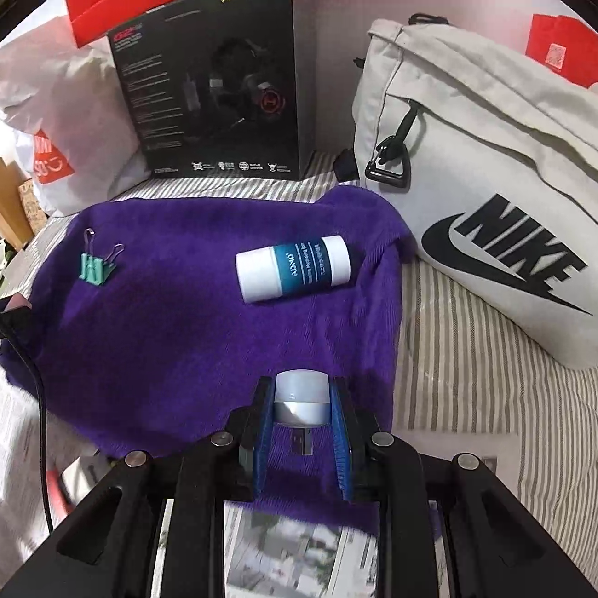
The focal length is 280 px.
Input: Between the bottle located at [293, 274] and the binder clip, which has the smaller pixel column number, counting from the image's left edge: the binder clip or the bottle located at [293, 274]?
Output: the binder clip
Input: If every pixel's x were replaced by width minus x, which side would the binder clip land on, left or right?
Output: right
Input: If the camera were level and pointing due south, would the towel located at [186, 322] be toward the west or east?
Output: east
